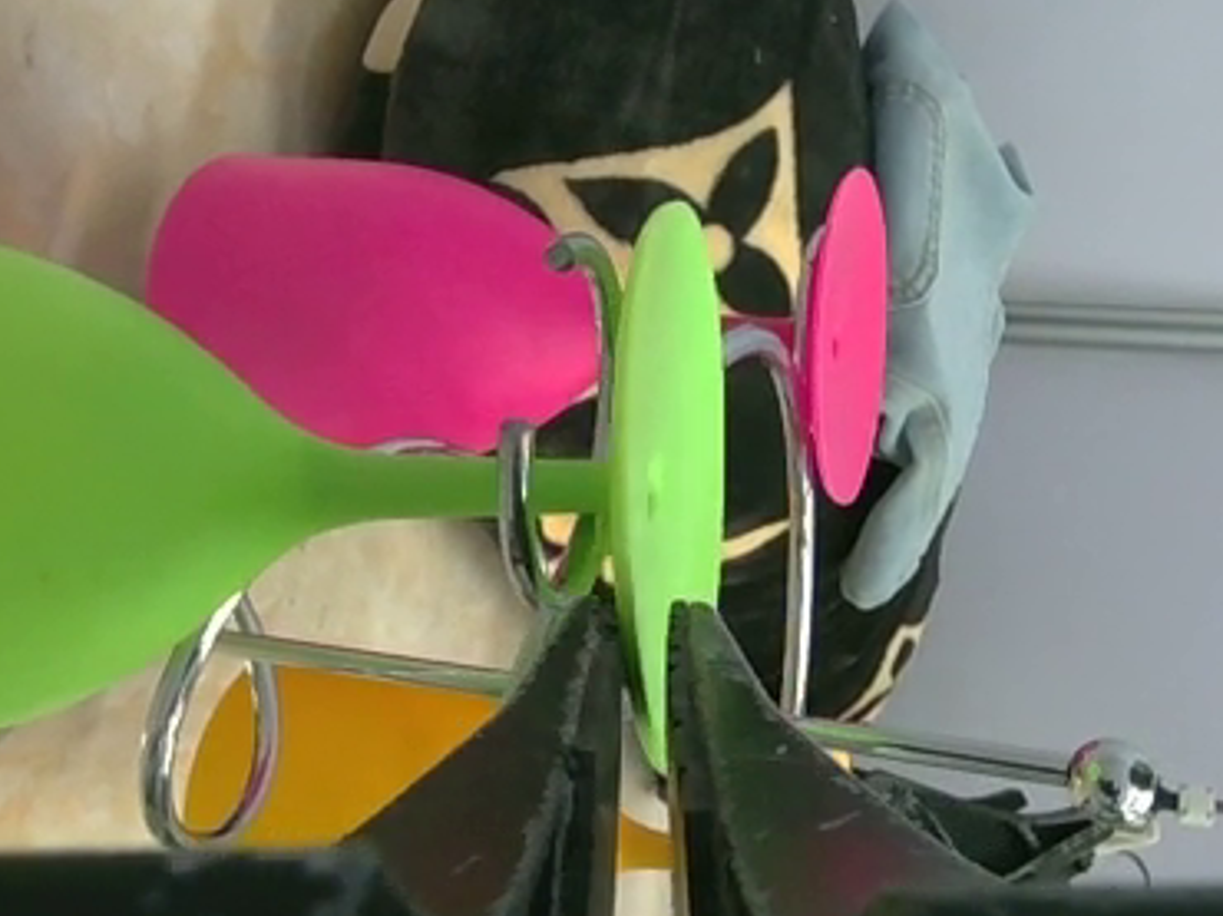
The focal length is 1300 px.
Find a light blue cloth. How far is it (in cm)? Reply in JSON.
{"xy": [956, 190], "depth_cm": 61.7}
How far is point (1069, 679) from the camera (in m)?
1.064
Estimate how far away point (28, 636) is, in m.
0.147
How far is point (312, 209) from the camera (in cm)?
30.9
